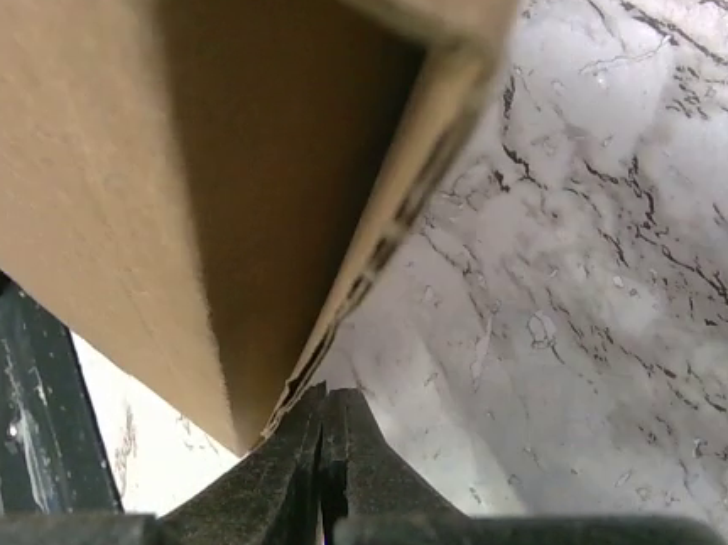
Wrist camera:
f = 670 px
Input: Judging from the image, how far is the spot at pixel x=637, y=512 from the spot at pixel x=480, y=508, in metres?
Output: It comes to 0.040 metres.
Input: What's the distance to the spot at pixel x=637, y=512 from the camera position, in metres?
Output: Roughly 0.140 metres.
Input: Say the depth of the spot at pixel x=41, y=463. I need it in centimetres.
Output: It's 35.5 centimetres away.
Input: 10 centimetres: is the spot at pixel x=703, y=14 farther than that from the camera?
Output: yes
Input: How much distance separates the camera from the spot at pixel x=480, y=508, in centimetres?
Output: I'd say 16.6 centimetres.
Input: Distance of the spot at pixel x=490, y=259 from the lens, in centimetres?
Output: That's 17.0 centimetres.
